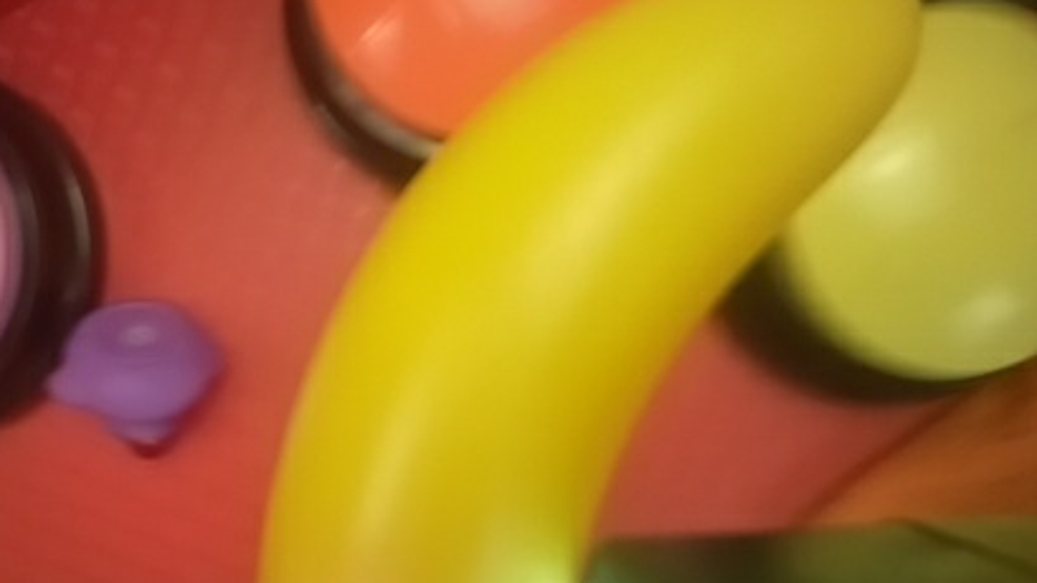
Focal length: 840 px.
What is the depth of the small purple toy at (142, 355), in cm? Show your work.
Real size ≈ 2.8 cm
Opposite edges: (104, 419), (173, 307)
Size in the image = √((173 - 104)² + (419 - 307)²) = 132 px
Depth = focal length · real size / size in the image = 840 · 2.8 / 132 = 17.8 cm
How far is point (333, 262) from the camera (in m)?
0.192
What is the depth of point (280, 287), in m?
0.192
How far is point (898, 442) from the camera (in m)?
0.188
